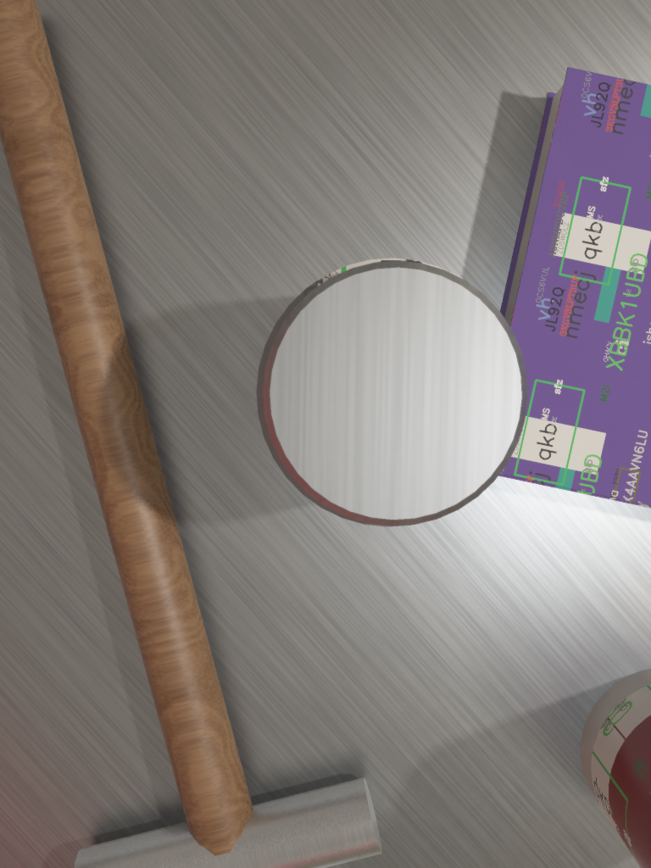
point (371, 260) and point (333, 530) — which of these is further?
point (333, 530)

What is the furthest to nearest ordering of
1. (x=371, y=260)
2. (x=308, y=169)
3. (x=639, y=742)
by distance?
(x=308, y=169) > (x=639, y=742) > (x=371, y=260)

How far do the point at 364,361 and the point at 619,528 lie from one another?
161mm

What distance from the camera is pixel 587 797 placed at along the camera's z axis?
361 millimetres

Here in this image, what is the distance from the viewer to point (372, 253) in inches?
13.75

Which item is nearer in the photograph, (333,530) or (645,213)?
(645,213)

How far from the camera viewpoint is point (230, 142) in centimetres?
34.7

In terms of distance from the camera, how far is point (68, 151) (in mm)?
328

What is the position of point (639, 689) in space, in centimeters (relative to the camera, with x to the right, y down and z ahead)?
(11.5, 9.4, 34.3)

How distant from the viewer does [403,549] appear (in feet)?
1.166

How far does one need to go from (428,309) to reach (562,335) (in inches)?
3.85

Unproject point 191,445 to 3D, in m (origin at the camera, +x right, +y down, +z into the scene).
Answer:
(-0.051, 0.004, 0.353)

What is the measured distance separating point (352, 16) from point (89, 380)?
16.4 cm

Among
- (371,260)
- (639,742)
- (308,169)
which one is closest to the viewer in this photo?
(371,260)

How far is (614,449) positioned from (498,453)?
9.8 centimetres

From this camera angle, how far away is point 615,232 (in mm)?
320

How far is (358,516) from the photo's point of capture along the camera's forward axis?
24.6 centimetres

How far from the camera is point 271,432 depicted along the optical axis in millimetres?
245

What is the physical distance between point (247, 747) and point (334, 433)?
17.1 cm

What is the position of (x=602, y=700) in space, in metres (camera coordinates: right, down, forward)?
(0.105, 0.101, 0.356)

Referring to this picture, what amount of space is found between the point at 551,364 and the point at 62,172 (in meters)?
0.182

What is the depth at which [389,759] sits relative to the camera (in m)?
0.360
